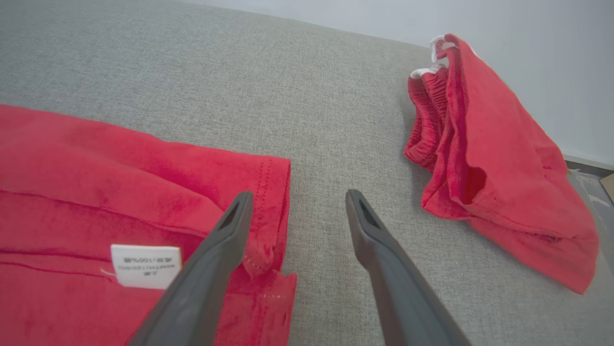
> Could you estimate how far the spot at (x=507, y=242) is from the camera?
1. 0.29 metres 2. 0.16 metres
2. 0.16 metres
> Report the depth value at the spot at (x=388, y=191).
1. 0.18 metres 2. 0.06 metres 3. 0.10 metres
1. 0.18 metres
> Tell me whether the spot at (x=442, y=171) is closer to the camera than the spot at (x=108, y=36).
1. No 2. Yes
2. Yes
